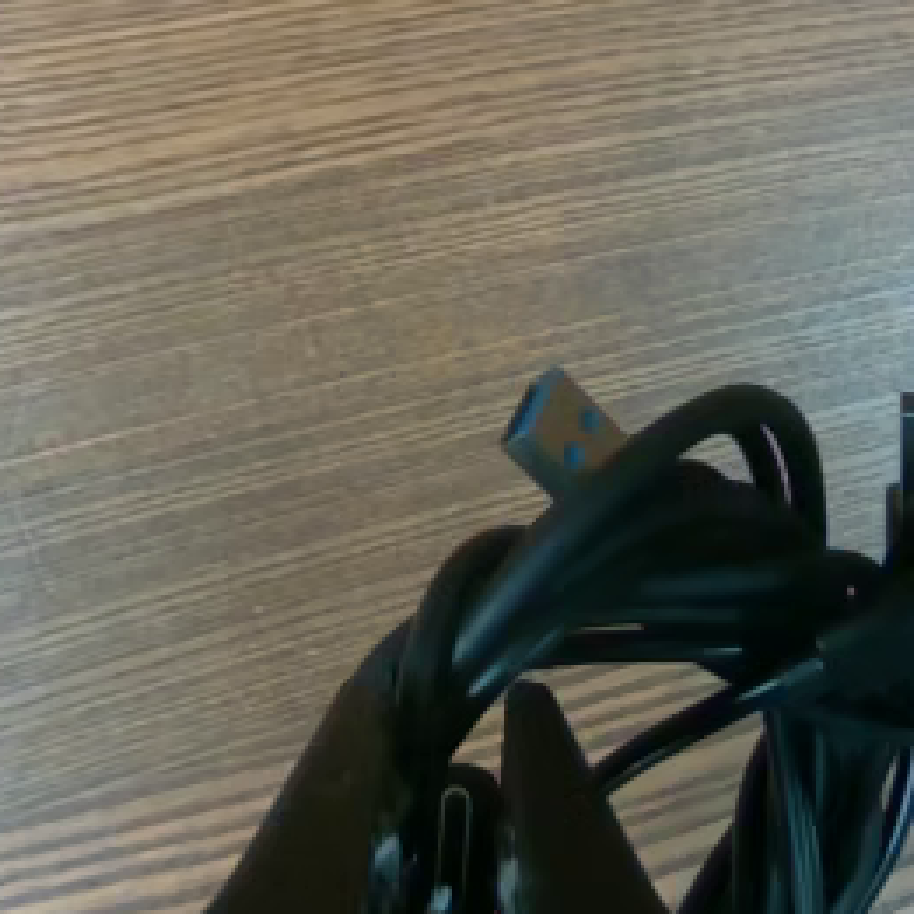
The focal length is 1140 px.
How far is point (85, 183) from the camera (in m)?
0.243
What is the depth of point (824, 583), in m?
0.124
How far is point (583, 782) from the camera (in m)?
0.074
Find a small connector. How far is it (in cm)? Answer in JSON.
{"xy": [565, 435], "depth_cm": 12.3}
